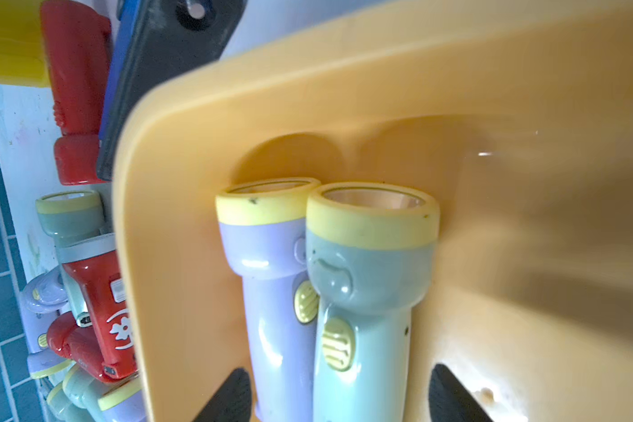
[request] Before grasping the lilac plastic flashlight at column 270, row 281, what lateral and vertical alignment move is needed?
[reply] 2.6 centimetres to the left; 0.6 centimetres up.
[request] Determine the lateral and vertical displacement of the end effector required to align it with the stubby pale green plastic flashlight at column 363, row 299 in the gripper's own frame.
[reply] 0.9 centimetres to the right; 2.1 centimetres up.
[request] Along the gripper's pointing direction, how far is the fingertip plane from the lilac plastic flashlight at column 270, row 281?
[reply] 3.6 centimetres.
[request] How much reach is still needed along the approach axis to get level with the stubby pale green plastic flashlight at column 363, row 299?
[reply] 1.0 centimetres.
